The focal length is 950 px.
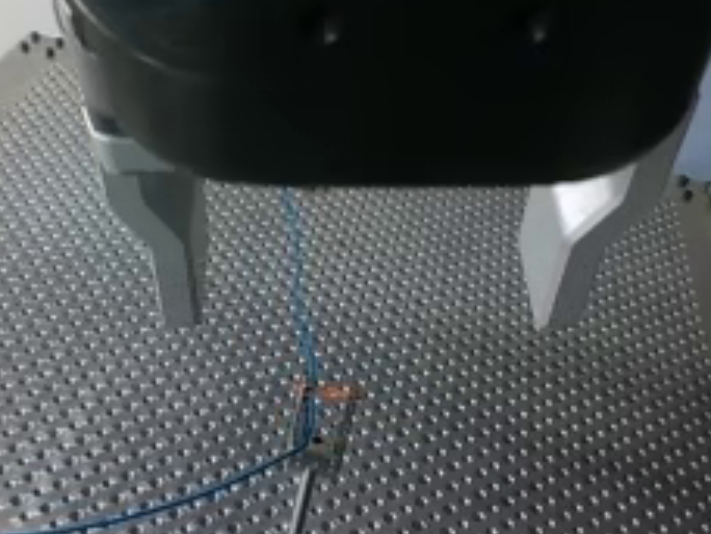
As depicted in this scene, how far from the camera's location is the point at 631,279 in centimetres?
92.7

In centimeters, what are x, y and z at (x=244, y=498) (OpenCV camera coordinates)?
(-7.5, 15.6, 63.8)

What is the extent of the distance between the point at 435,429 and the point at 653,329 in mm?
263

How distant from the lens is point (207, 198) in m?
0.91

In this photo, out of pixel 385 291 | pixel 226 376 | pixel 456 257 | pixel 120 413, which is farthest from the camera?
pixel 456 257

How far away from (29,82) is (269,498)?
60.2 cm

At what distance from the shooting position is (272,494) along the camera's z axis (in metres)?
0.65

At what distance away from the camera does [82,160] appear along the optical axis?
920 millimetres

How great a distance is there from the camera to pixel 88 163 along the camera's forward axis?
3.015 ft

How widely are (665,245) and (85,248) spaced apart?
575 mm

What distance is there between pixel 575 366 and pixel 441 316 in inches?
4.66

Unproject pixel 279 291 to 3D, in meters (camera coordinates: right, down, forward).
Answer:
(-0.066, 0.022, 0.816)

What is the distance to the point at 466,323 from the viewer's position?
828 millimetres

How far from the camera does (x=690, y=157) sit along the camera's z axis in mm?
1136

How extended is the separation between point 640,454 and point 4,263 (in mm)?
533

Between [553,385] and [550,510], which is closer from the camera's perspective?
[550,510]

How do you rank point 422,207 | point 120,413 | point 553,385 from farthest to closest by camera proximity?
point 422,207 → point 553,385 → point 120,413

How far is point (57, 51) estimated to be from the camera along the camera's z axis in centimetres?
108.8

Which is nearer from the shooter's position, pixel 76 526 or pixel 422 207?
pixel 76 526

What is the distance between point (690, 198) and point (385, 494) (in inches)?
23.14

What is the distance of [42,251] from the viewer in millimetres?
801

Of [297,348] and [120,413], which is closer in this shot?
[120,413]

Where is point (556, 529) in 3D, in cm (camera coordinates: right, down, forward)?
(13.9, 18.2, 67.0)
